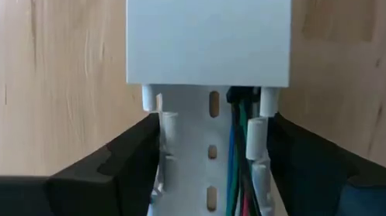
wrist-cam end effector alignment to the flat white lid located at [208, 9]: 0.004 m left, 0.050 m up.
